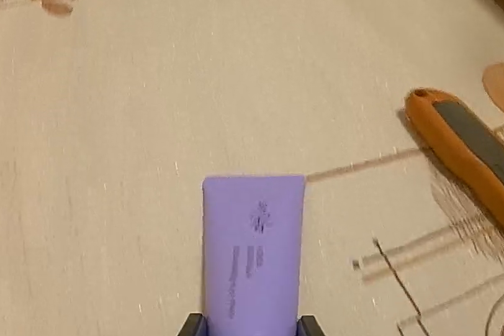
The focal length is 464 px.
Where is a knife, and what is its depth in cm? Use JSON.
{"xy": [495, 179], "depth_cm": 19.4}
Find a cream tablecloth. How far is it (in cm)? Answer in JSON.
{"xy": [80, 167], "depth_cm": 21.8}
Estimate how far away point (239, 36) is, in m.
0.280
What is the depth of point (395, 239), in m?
0.195
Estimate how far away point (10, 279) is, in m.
0.182
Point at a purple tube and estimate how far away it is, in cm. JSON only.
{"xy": [253, 266], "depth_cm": 15.8}
